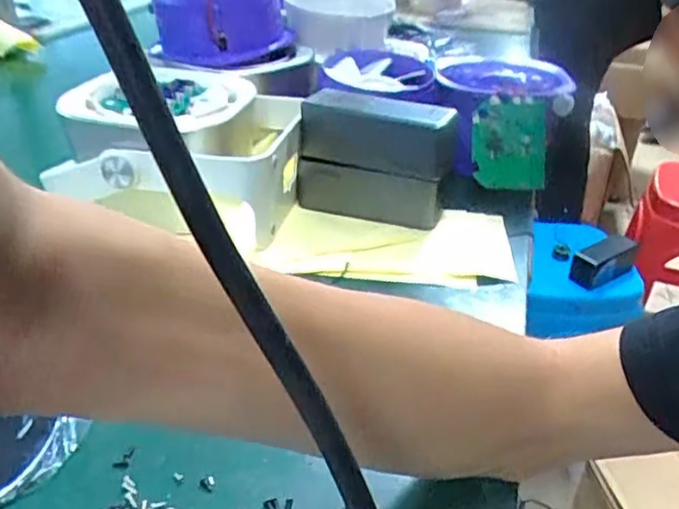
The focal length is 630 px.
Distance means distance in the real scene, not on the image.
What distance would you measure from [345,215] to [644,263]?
974mm

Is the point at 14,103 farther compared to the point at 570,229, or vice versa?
the point at 570,229

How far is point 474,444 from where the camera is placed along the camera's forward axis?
25.9 centimetres

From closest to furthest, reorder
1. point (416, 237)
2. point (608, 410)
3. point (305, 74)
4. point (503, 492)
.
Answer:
point (608, 410), point (503, 492), point (416, 237), point (305, 74)

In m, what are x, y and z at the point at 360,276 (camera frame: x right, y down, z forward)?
(0.016, 0.017, 0.493)

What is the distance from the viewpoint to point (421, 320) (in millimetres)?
254

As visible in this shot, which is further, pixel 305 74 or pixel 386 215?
pixel 305 74

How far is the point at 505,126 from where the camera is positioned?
0.589 m

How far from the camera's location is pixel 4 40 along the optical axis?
0.960 meters

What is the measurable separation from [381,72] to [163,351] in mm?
580

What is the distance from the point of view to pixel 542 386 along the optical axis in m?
0.270

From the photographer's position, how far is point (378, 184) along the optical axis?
0.549m

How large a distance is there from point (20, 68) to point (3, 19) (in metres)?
0.071

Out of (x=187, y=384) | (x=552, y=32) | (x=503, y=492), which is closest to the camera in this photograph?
(x=187, y=384)

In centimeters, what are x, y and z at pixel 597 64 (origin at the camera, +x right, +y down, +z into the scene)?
(57.7, -42.4, 137.9)

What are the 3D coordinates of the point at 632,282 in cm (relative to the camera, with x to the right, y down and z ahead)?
(52.0, 5.0, 109.0)

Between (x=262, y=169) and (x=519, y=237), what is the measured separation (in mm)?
235

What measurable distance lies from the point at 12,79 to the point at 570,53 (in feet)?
3.333

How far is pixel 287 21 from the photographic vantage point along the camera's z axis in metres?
0.670

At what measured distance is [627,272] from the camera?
1.090 m

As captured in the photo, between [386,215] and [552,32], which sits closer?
[386,215]

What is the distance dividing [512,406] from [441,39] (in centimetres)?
105.3

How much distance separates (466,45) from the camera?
1.253 metres
